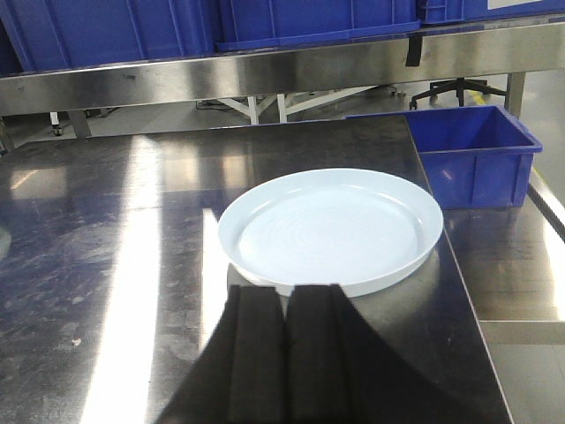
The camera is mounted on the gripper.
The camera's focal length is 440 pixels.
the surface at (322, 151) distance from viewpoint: 553 millimeters
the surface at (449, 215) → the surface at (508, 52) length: 639 millimeters
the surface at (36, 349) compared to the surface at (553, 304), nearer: the surface at (36, 349)
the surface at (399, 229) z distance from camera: 367 millimeters
